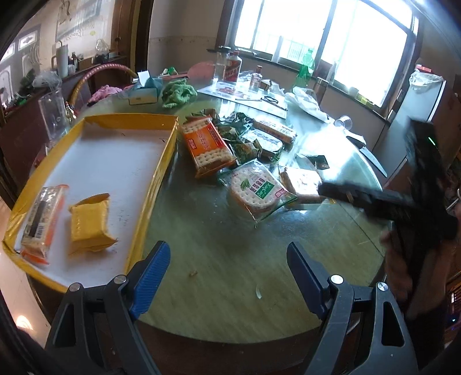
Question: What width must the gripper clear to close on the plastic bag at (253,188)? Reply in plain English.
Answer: The plastic bag at (253,188) measures 8.5 cm across.

